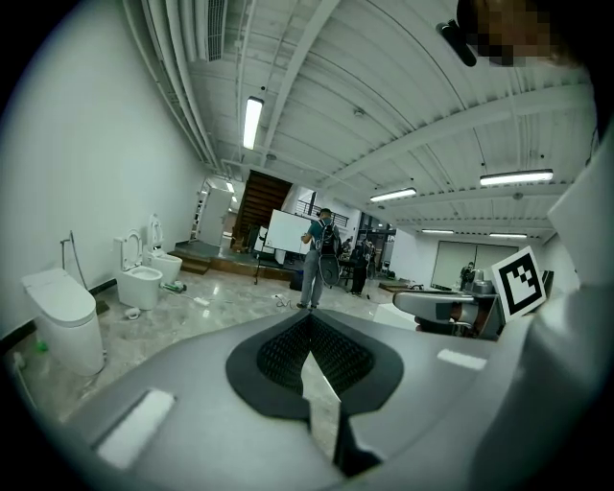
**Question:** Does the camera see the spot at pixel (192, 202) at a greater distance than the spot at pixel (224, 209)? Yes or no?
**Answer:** No

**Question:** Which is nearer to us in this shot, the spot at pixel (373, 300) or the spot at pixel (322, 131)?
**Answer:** The spot at pixel (322, 131)

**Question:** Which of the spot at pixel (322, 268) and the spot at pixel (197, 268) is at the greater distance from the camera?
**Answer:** The spot at pixel (197, 268)

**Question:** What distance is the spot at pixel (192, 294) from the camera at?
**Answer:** Approx. 1.66 m

